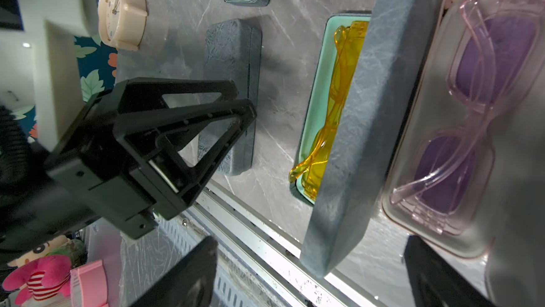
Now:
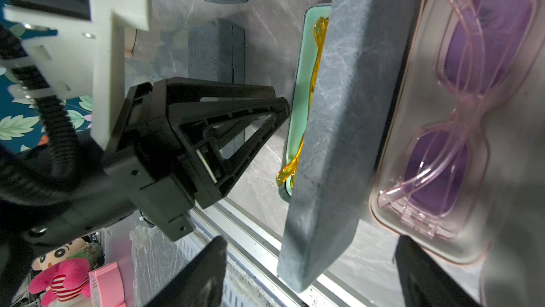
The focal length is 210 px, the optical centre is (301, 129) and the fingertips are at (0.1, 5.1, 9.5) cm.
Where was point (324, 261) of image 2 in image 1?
[343, 250]
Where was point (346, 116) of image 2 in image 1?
[379, 113]
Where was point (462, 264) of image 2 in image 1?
[467, 258]
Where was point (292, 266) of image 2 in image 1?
[318, 251]
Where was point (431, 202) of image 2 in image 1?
[440, 201]
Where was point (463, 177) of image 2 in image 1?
[470, 180]
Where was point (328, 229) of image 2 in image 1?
[350, 218]
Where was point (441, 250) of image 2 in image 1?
[447, 245]
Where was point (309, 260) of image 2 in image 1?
[333, 246]
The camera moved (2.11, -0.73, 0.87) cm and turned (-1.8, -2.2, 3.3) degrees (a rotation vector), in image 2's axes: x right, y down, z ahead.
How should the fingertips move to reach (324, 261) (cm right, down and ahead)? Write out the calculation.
Same point in image 1: (343, 250)
Lens distortion: small
Corrected for the turn = (343, 250) rotated by (1.8, 2.2, -3.3) degrees = (357, 240)
Disparity in x = 357 - 324 = 33 px
Pixels from centre = 357 - 301 = 56 px
Depth = (focal length × move right - pixels from centre × move ahead) / disparity = (210 × 2.11 - 56 × 0.87) / 33 = (443.1 - 48.72) / 33 = 394.38 / 33 = 12.0 cm
Right of the camera ≈ 1.2 cm
Down from the camera ≈ 7.1 cm
Offset = (right, down, depth) - fingertips = (1.2, 7.1, 12.0) - (0.1, 5.1, 9.5) = (1.1, 2.0, 2.5) cm
Between the fingers? no
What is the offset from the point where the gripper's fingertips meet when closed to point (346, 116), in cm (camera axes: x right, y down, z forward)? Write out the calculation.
Same point in image 1: (379, 113)
Lens distortion: small
Corrected for the turn = (379, 113) rotated by (1.8, 2.2, -3.3) degrees = (387, 101)
Disparity in x = 387 - 346 = 41 px
Pixels from centre = 387 - 301 = 86 px
Depth = (focal length × move right - pixels from centre × move ahead) / disparity = (210 × 2.11 - 86 × 0.87) / 41 = (443.1 - 74.82) / 41 = 368.28 / 41 = 9.0 cm
Right of the camera = (x - centre x) × depth / focal length = (346 - 301) × 9.0 / 210 = 1.9 cm
Down from the camera = (y - centre y) × depth / focal length = (116 - 129) × 9.0 / 210 = -0.6 cm
Offset = (right, down, depth) - fingertips = (1.9, -0.6, 9.0) - (0.1, 5.1, 9.5) = (1.8, -5.7, -0.5) cm
Between the fingers? no
